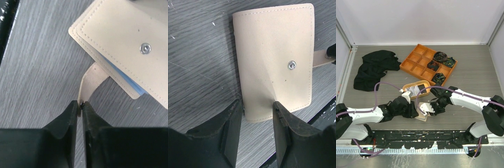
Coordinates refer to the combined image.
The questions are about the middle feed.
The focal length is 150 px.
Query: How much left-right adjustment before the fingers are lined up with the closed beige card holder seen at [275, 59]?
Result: right: 0.017 meters
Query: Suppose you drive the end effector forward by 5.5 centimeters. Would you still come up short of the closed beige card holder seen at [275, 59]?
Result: nope
